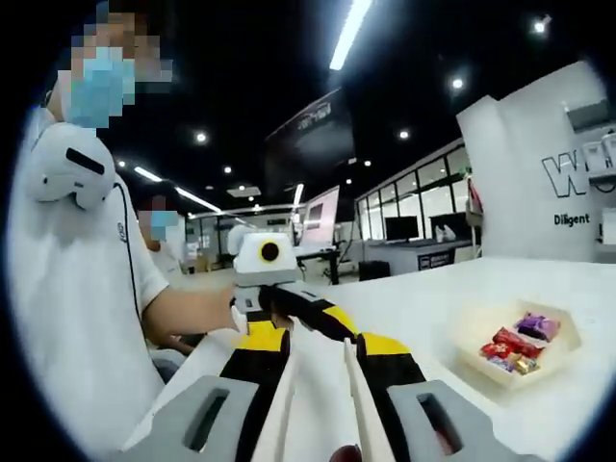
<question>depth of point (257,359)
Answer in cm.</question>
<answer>7.0</answer>
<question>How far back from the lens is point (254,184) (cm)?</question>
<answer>510.0</answer>
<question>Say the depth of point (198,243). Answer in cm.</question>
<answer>508.0</answer>
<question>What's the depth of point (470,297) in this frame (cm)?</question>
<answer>37.9</answer>
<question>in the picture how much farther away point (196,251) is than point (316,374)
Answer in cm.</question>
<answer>486.0</answer>
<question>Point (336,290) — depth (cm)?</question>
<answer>64.1</answer>
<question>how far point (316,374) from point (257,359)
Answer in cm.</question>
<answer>19.0</answer>
